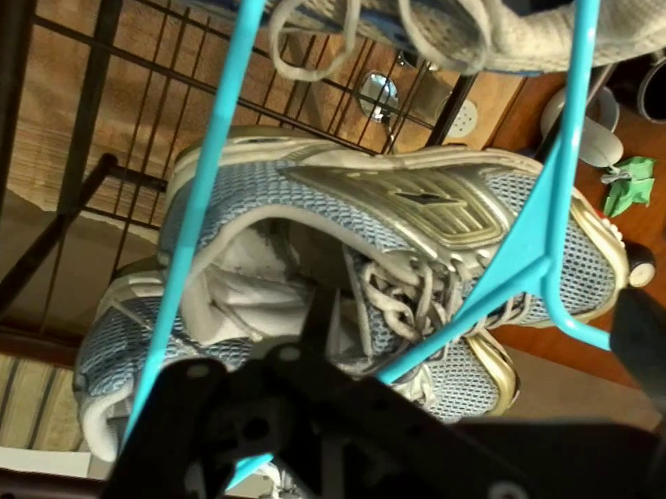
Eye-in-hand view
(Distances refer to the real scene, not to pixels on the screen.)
### how far between the spot at pixel column 133, row 134 and the spot at pixel column 365, row 243
Round it.
45 cm

### Could you check which is nearer to the camera, the spot at pixel column 133, row 134 or the spot at pixel column 97, row 34?
the spot at pixel column 97, row 34

### distance camera the spot at pixel column 323, row 121
Round it.
58 cm

### Less than 20 cm between the lens and the spot at pixel column 242, row 406? Answer yes or no.
yes

### Please report the distance between the lens and the spot at pixel column 576, row 474. Round it.
8 cm

### How far away from the viewer does the spot at pixel column 365, row 243 sit? Round it.
21 cm

### What's the distance from my viewpoint to the spot at pixel column 309, row 224? Round it.
22 cm

